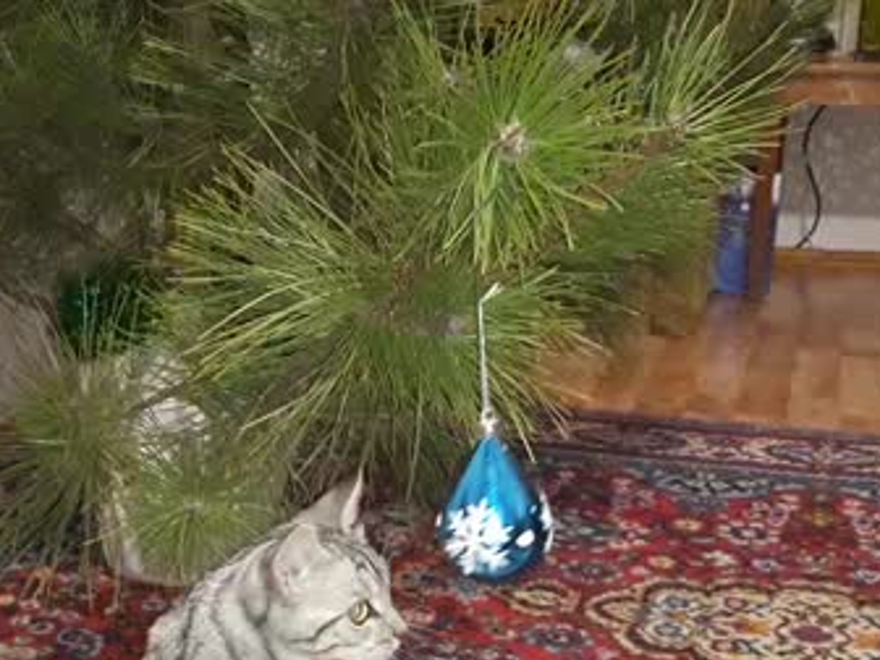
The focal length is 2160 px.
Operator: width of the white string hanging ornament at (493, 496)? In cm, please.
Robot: 6 cm
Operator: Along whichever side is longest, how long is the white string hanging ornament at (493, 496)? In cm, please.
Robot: 18 cm
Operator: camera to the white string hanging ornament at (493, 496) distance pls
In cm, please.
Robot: 134 cm
